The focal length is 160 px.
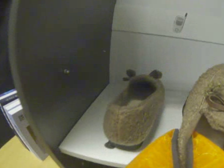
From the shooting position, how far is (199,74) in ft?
1.215

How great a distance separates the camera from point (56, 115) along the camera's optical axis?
0.721 ft

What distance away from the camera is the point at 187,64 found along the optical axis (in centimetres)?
36.9

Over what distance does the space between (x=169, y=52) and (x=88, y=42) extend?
0.656 feet

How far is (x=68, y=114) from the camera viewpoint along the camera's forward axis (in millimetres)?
249

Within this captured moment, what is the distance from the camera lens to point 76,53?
257 millimetres

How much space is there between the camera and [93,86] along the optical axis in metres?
0.341

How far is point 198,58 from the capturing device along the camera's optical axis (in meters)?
0.354

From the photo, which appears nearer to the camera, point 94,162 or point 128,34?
point 94,162

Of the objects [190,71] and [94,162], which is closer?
[94,162]

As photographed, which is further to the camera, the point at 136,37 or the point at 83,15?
the point at 136,37

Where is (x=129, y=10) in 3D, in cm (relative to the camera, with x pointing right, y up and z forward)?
(2.9, 19.7, 35.5)

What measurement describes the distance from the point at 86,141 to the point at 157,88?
15.3 cm

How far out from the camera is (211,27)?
0.312 meters

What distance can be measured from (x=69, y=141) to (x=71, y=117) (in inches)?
1.86

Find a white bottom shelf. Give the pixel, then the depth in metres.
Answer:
(86, 140), 0.228 metres

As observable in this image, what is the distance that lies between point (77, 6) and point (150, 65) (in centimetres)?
25.1

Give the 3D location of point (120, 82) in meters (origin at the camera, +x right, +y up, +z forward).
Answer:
(0.022, 0.005, 0.441)
